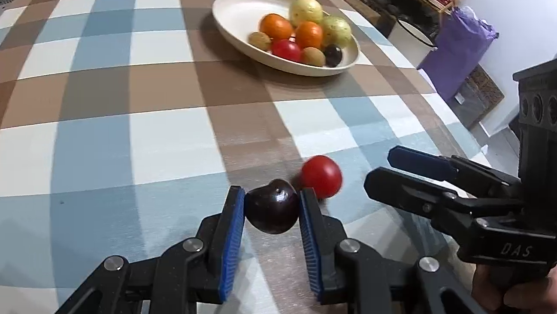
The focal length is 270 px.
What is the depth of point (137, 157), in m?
0.17
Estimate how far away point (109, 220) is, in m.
0.14
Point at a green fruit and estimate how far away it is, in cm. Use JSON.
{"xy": [337, 30], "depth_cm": 31.1}
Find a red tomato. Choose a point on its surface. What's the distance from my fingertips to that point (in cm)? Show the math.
Where the fingertips would meet: at (271, 196), depth ~ 13.1 cm
Red tomato: at (320, 174), depth ~ 18.2 cm
Forward = object depth - fingertip depth = 18.2 - 13.1 = 5.1 cm
Right of the fingertips ~ 3.4 cm
Down from the fingertips ~ -0.2 cm
Total distance = sqrt(forward**2 + right**2 + down**2) = sqrt(5.1**2 + 3.4**2 + (-0.2)**2) = 6.1 cm
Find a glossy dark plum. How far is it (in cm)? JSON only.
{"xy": [270, 209], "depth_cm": 11.8}
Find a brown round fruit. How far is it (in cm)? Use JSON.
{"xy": [311, 55], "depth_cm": 27.6}
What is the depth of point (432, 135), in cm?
30.1
